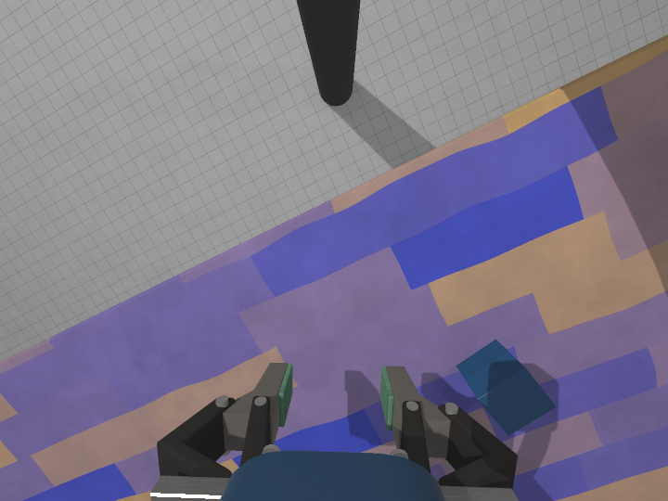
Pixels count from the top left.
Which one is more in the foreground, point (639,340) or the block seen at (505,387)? The block seen at (505,387).
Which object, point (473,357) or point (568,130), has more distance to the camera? Point (473,357).
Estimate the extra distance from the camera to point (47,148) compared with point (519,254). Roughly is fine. Roughly 24 in.
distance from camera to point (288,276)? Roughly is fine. Roughly 8 in.
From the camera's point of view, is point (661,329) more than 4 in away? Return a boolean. True
